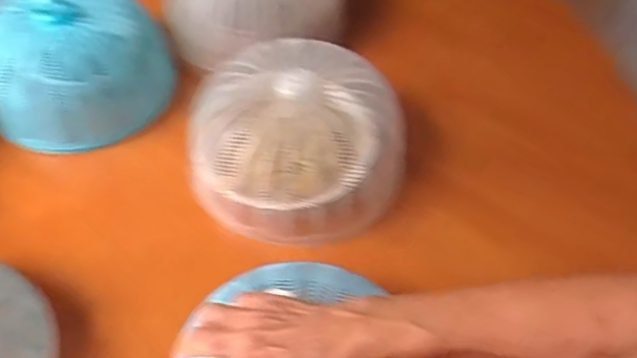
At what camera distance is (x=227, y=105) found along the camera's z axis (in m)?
0.606

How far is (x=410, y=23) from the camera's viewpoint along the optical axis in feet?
2.666

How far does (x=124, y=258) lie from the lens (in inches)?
24.21

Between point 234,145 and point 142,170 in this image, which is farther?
point 142,170

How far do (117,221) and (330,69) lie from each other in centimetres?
29.5

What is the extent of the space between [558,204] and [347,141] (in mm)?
259

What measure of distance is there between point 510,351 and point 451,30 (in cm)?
52.9

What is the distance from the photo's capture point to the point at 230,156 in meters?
0.610

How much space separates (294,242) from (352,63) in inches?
7.88

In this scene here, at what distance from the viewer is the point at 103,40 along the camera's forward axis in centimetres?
65.2

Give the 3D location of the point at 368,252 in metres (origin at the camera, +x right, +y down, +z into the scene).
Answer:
(0.051, 0.079, 0.613)

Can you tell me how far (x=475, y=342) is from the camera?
1.179 ft

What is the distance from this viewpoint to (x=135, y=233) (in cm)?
63.4

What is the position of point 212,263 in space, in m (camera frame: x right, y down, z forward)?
(-0.118, 0.094, 0.615)

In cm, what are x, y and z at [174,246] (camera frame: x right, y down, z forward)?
(-16.4, 7.6, 62.8)

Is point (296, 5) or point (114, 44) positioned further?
point (296, 5)

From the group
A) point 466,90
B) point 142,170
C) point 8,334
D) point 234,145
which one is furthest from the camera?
point 466,90

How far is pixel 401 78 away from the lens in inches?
31.56

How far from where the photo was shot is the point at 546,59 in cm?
76.9

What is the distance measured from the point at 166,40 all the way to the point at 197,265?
31.7 cm

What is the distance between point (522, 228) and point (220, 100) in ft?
1.181

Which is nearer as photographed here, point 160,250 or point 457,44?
point 160,250

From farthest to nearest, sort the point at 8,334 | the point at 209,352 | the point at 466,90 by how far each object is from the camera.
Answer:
the point at 466,90
the point at 8,334
the point at 209,352
